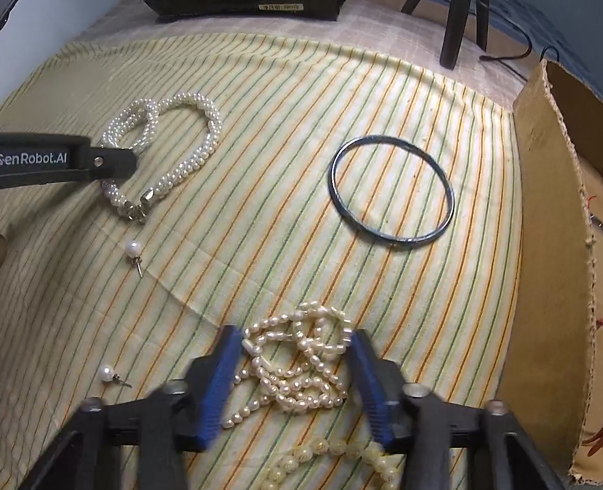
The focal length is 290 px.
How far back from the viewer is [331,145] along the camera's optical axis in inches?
6.06

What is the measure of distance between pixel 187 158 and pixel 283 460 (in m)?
0.16

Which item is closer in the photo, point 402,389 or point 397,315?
point 402,389

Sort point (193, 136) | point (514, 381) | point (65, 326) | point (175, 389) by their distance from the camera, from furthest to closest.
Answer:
1. point (193, 136)
2. point (65, 326)
3. point (514, 381)
4. point (175, 389)

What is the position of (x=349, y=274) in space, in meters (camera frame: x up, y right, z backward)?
(-0.013, 0.021, -0.126)

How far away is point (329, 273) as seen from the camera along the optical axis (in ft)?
0.41

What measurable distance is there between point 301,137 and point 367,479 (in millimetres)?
177

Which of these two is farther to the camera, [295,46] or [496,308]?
[295,46]

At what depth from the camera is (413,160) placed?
0.497 feet

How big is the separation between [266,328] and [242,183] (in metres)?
0.07

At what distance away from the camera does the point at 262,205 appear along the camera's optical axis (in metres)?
0.14

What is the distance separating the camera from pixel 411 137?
0.16m

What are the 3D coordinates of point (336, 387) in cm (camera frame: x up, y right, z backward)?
(-5.9, 1.5, -10.8)

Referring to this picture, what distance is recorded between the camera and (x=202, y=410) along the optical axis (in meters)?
0.07

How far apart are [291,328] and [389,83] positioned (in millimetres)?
175

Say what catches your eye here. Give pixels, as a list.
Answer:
- dark bangle (391, 188)
- tangled thin pearl strand (296, 363)
- open cardboard box (546, 261)
- cream bead bracelet (330, 485)

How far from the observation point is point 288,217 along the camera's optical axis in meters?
0.14

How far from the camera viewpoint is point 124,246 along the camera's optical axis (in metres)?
0.13
